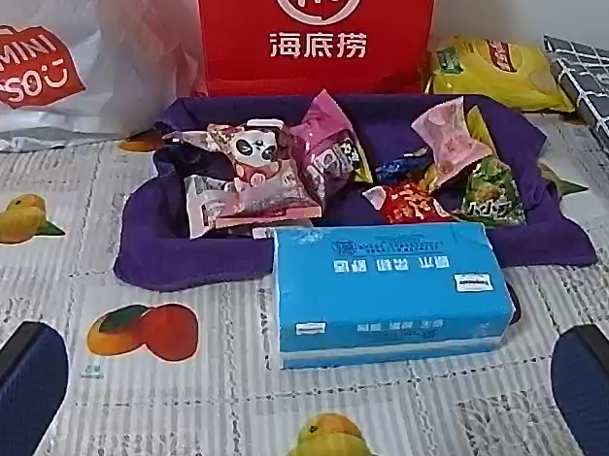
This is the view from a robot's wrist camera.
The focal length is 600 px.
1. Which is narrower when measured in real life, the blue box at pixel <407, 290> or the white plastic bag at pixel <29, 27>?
The blue box.
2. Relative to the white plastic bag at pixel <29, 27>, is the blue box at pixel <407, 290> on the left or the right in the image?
Right.
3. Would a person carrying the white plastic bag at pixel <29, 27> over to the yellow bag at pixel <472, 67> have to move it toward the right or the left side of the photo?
Right.
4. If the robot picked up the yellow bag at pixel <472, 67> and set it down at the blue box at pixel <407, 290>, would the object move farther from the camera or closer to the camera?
Closer.
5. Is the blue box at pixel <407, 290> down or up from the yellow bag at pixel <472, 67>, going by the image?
Down.
